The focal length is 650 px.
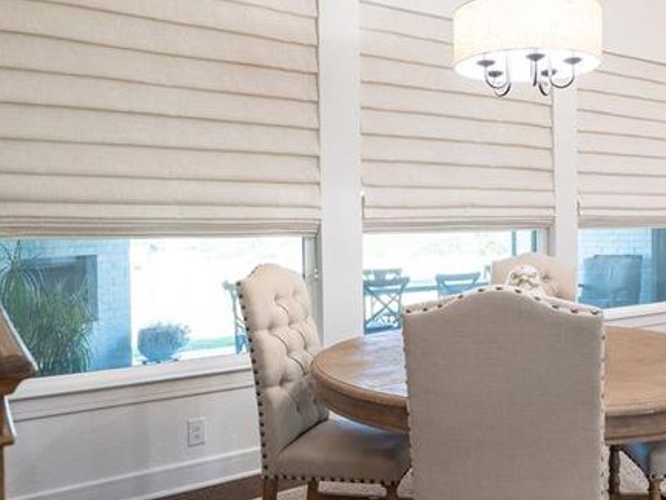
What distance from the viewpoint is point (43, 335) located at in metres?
2.93

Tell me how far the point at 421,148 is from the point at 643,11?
7.01ft

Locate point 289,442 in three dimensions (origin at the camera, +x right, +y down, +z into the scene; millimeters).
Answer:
(-129, 634, 2224)

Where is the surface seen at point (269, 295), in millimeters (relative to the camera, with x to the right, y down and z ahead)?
(-204, 156, 2330)

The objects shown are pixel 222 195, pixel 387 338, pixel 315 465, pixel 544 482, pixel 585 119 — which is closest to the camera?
pixel 544 482

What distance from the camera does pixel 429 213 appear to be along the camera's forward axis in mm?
3512

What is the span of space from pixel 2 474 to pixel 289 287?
1.70 m

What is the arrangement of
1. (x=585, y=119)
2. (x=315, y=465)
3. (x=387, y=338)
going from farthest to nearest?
1. (x=585, y=119)
2. (x=387, y=338)
3. (x=315, y=465)

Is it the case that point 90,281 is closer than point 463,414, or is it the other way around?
point 463,414

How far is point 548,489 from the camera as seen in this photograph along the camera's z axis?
4.47ft

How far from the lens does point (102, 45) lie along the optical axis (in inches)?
112

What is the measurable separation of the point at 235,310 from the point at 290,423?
1118 mm

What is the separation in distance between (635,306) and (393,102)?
236 centimetres

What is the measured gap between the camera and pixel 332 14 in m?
3.25

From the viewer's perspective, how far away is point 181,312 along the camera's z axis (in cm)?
320

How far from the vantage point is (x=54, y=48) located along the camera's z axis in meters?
2.78

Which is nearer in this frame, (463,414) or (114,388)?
(463,414)

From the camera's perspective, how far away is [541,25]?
2.04 meters

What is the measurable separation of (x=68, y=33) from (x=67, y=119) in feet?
1.13

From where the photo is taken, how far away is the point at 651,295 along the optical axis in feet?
14.8

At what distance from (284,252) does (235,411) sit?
2.59ft

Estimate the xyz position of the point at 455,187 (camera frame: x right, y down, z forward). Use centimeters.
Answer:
(70, -35, 359)
